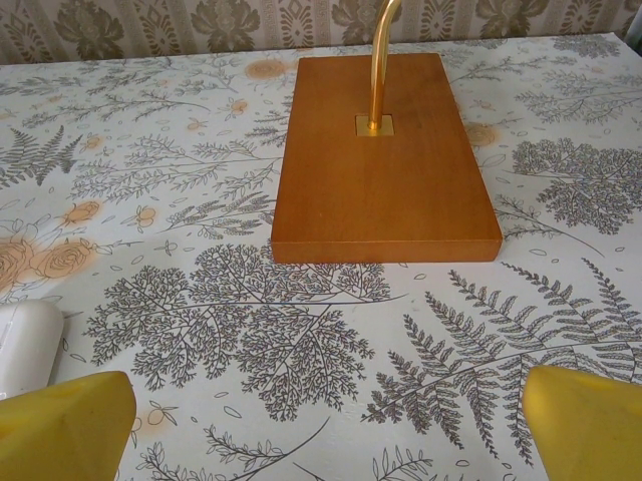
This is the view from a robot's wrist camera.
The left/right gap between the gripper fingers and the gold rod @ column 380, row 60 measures 34 millimetres to the right.
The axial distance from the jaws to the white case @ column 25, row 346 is 66 millimetres.
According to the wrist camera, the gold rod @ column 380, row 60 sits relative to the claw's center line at 70 millimetres up.
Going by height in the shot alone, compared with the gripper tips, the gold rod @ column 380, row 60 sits higher.
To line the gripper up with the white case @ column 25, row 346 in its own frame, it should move 132 millimetres to the left and 43 millimetres down.
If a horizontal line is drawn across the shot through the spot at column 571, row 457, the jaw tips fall above it.
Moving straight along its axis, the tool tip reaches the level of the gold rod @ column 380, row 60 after 187 millimetres.
